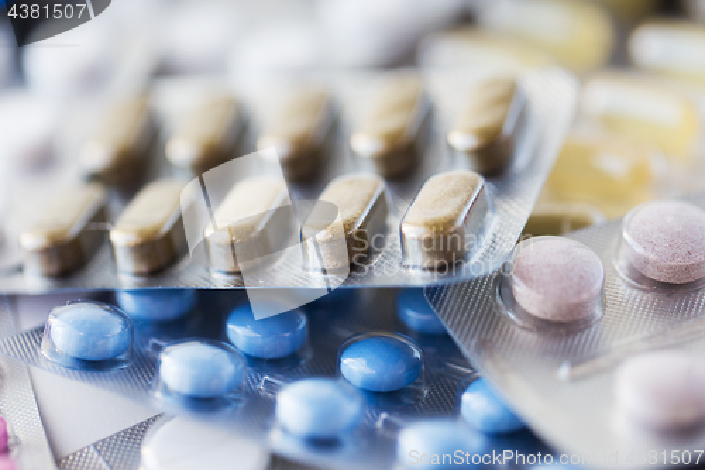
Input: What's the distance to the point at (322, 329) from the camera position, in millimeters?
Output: It's roughly 110 millimeters from the lens.
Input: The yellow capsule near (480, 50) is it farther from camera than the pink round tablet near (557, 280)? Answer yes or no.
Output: Yes
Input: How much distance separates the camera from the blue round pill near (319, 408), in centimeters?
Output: Approximately 9.4 centimeters.
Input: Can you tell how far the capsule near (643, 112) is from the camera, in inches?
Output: Close to 5.3 inches.
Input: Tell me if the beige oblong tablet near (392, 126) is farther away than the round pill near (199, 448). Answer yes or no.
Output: Yes
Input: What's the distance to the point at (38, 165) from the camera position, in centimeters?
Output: About 13.5 centimeters.
